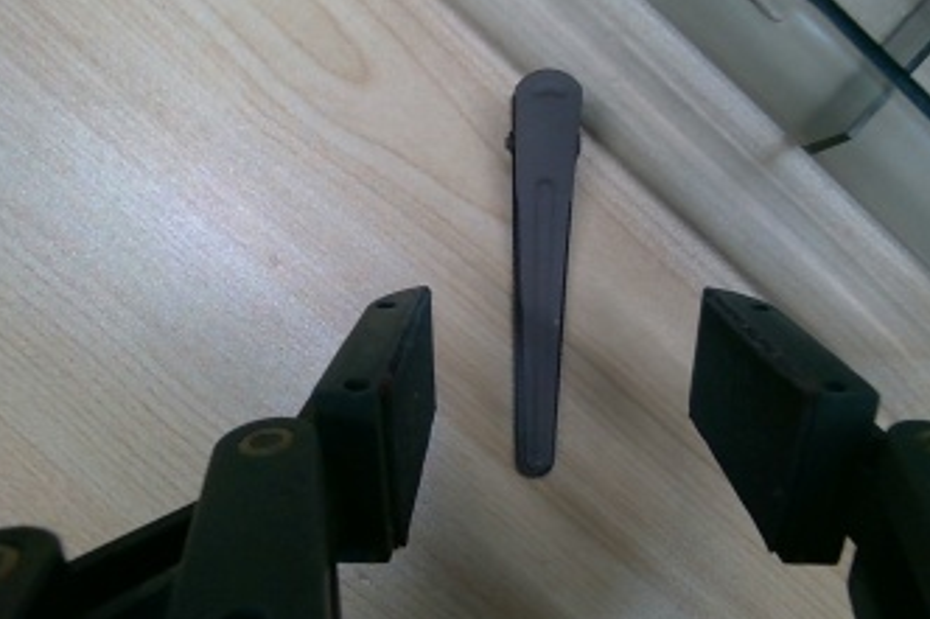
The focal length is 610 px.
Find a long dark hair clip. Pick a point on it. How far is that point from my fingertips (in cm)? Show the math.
Where the fingertips would meet: at (562, 360), depth ~ 11.2 cm
Long dark hair clip: at (542, 259), depth ~ 11.6 cm
Forward = object depth - fingertip depth = 11.6 - 11.2 = 0.4 cm
Right of the fingertips ~ -0.3 cm
Down from the fingertips ~ -1.9 cm
Distance = sqrt(forward**2 + right**2 + down**2) = sqrt(0.4**2 + (-0.3)**2 + (-1.9)**2) = 2.0 cm
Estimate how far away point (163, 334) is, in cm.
12.5
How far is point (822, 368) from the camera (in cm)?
7.6
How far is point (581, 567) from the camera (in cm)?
13.0
